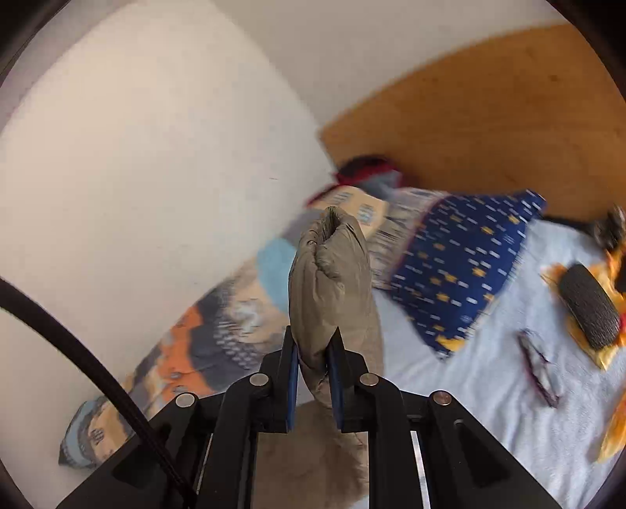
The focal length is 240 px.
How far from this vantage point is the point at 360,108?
0.647 metres

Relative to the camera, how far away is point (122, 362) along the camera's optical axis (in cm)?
85.1

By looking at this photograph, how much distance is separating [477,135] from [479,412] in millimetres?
541

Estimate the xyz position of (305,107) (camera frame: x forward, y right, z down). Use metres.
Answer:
(0.893, -0.015, -0.717)

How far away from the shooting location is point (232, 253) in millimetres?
943

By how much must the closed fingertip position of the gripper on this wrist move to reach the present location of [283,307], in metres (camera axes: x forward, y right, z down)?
(0.406, -0.059, 0.051)

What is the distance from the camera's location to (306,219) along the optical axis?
24.45 inches

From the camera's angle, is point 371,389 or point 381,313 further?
point 381,313

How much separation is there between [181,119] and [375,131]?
75.1 cm

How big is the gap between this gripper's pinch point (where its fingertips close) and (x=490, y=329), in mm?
328

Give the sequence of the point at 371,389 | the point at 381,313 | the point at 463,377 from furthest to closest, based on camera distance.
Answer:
the point at 381,313
the point at 463,377
the point at 371,389

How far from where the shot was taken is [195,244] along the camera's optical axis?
2.894 ft

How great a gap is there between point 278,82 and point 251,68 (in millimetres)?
144

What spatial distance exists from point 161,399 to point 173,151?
88.8 cm

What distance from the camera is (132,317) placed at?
0.841 m

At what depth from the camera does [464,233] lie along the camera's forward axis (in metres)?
0.364

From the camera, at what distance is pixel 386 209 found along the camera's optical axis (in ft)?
1.862

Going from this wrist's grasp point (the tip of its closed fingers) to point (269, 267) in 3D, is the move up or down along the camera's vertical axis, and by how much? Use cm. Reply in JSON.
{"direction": "up", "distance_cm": 4.2}

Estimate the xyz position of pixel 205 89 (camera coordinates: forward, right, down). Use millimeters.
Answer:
(726, -432, -753)

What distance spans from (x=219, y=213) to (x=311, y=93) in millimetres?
627

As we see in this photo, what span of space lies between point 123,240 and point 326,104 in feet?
3.254

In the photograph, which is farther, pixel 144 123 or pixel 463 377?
pixel 144 123

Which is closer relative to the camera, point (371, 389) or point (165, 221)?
point (371, 389)

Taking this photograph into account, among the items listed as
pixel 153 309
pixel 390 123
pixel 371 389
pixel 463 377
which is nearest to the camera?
pixel 371 389

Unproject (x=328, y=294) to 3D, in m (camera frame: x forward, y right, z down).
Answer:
(0.107, 0.008, 0.011)

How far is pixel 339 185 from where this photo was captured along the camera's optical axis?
682 mm

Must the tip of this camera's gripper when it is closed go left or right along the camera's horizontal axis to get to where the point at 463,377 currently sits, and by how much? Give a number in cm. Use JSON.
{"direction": "right", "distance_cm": 21.6}
